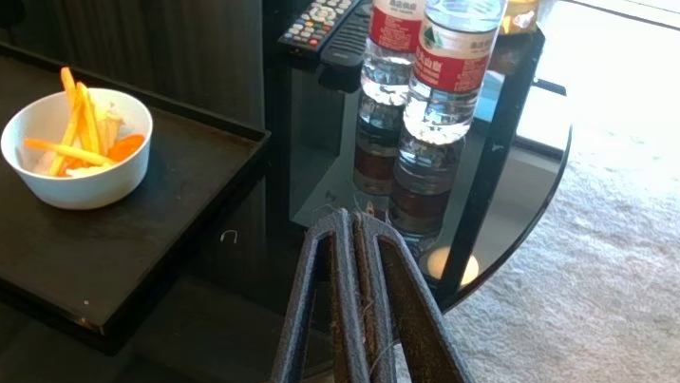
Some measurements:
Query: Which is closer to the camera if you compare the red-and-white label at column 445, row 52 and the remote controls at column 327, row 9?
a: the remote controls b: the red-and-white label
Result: b
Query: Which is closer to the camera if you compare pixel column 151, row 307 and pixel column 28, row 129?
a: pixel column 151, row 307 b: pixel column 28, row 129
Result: a
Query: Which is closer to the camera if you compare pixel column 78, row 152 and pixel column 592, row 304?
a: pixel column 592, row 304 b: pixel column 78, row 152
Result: b
